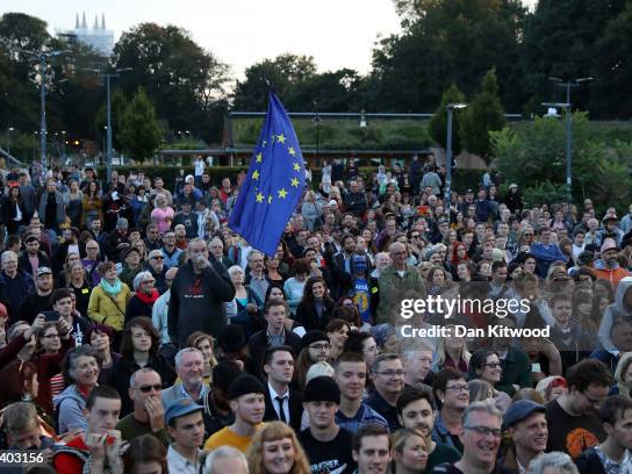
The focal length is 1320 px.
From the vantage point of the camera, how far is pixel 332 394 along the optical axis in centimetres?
787

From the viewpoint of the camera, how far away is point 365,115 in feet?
224

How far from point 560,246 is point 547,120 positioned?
769 inches

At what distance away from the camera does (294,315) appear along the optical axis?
44.5 ft

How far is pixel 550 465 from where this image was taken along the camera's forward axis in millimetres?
6556

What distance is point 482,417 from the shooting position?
23.2 feet

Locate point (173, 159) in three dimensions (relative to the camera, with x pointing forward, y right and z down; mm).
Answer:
(71417, -7691, -4175)

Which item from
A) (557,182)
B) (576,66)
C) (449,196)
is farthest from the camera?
(576,66)

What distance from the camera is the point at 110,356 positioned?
1067cm

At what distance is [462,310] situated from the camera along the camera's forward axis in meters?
12.8

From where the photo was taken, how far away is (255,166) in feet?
46.7

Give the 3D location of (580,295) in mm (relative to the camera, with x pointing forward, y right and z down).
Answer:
(12908, 2586, 574)

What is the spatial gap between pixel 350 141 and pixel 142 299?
5150 centimetres

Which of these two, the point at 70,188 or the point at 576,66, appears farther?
the point at 576,66

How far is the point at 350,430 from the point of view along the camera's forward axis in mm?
8124

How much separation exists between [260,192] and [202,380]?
488 centimetres

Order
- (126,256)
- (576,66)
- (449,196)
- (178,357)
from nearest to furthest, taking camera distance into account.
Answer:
(178,357), (126,256), (449,196), (576,66)

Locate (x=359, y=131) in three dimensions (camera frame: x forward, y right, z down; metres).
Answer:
(65.74, 2.17, -5.23)

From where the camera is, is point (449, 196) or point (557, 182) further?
point (557, 182)

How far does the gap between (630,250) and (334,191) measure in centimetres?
921

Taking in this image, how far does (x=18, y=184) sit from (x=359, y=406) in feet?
51.4

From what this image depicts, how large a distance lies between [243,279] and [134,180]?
14.0 m

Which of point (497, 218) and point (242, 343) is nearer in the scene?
point (242, 343)
